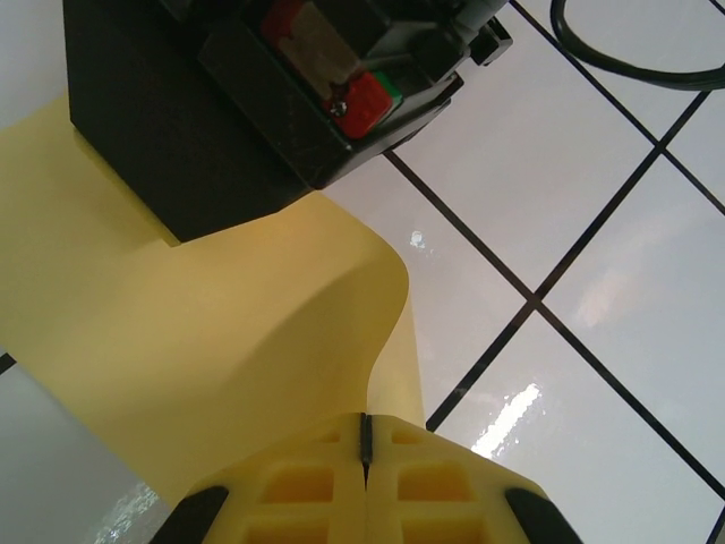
What's the distance from my viewpoint to the spot at pixel 709,173? I need it in centimeters. Judging by eye, the spot at pixel 709,173 is 19.7 cm from the camera.
I'm checking: the spot at pixel 141,151 further than 4 cm from the camera? Write 1 for yes and 0 for no. 1
distance camera the spot at pixel 664,134
I need it in centimeters. The image puts the spot at pixel 664,134 at a depth of 19.7 cm.
Please give distance of the spot at pixel 664,134 from the spot at pixel 570,348. I need it in centimeters. The Euclidean distance from the spot at pixel 664,134 to the spot at pixel 570,348 measures 11.3 cm.
How far is the spot at pixel 711,319 from me, looking through this camera? I need it in centimeters. The range from the camera to the spot at pixel 711,319 is 17.7 cm.
